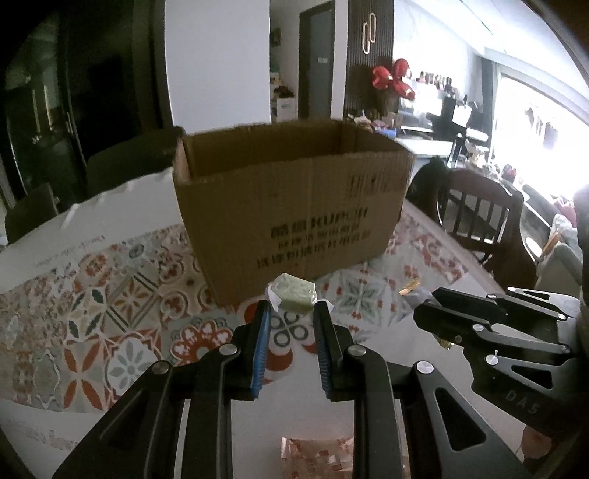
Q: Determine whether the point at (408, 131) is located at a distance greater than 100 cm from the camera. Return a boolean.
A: true
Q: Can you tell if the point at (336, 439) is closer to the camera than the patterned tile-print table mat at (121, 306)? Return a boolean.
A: true
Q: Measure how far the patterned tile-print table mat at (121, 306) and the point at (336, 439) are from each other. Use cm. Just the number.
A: 28.9
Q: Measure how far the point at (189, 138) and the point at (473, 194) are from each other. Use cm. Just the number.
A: 63.7
